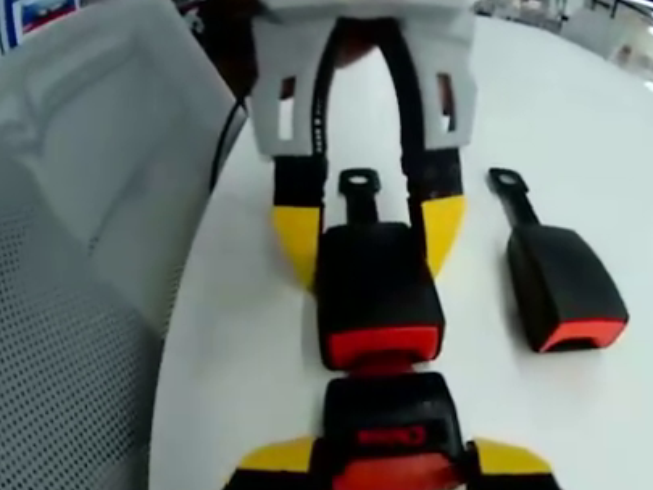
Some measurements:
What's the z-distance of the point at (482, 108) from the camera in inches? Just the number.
13.3
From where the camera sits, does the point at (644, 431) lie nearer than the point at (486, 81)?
Yes
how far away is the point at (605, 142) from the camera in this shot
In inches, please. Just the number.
11.8
